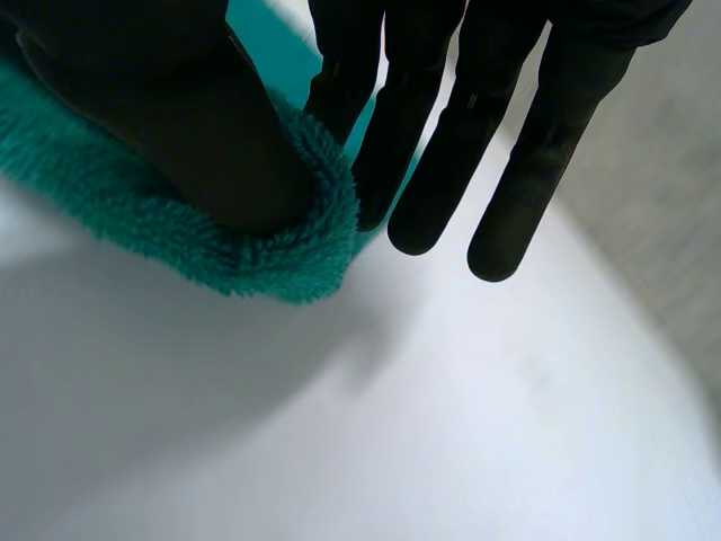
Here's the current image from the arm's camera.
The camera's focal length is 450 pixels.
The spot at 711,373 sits 21.5 inches from the camera.
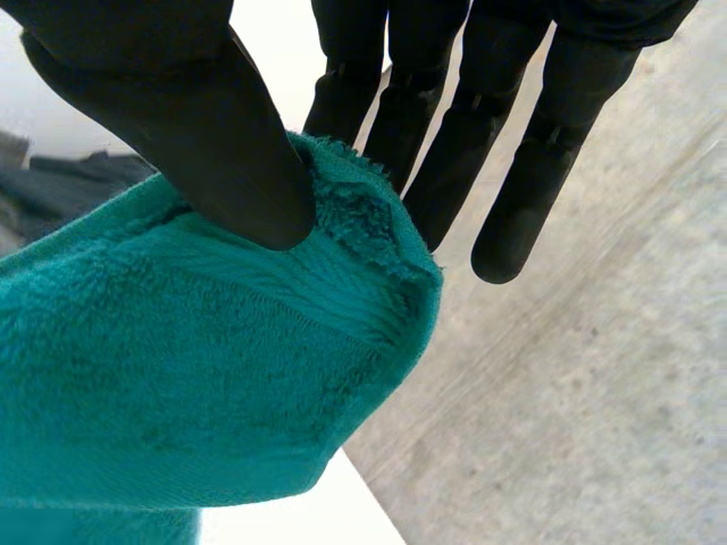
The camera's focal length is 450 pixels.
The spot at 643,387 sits 23.3 inches from the camera.
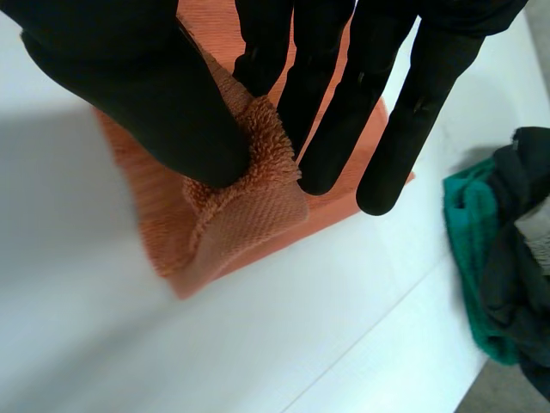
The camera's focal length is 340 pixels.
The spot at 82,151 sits 6.6 inches from the camera.
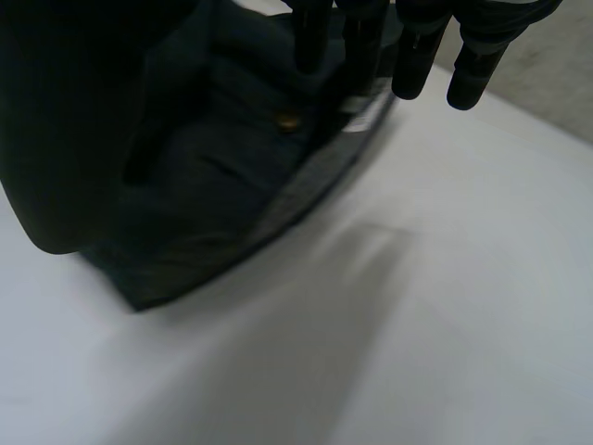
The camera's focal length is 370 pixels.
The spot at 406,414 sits 6.7 inches from the camera.
